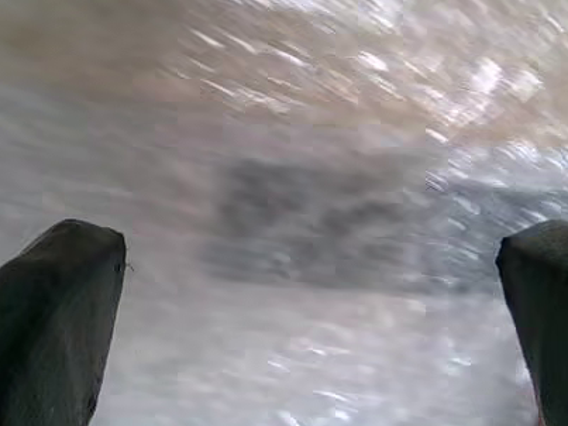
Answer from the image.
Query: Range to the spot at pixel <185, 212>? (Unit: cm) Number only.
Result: 15.7
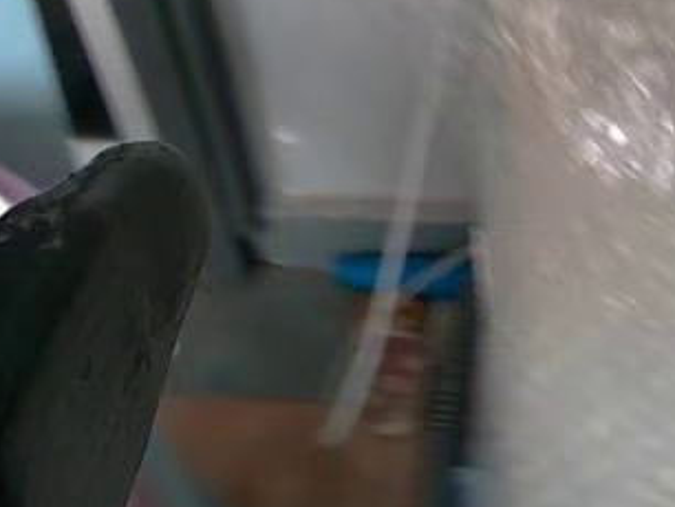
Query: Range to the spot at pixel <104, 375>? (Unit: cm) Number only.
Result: 7.7
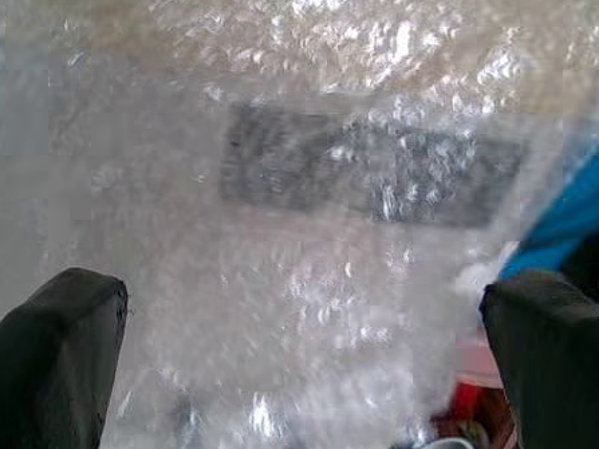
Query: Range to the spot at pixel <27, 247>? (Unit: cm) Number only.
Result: 23.7
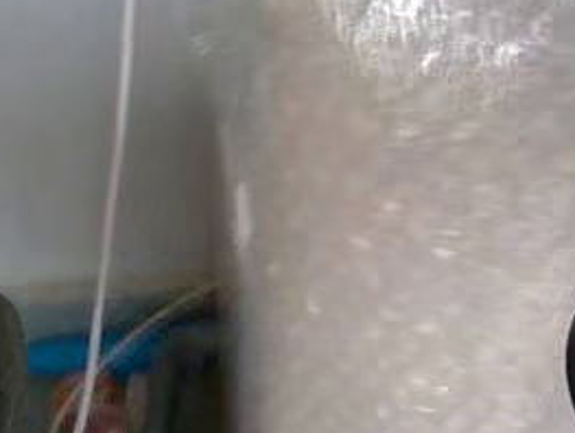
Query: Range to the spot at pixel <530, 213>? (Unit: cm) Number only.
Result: 25.4
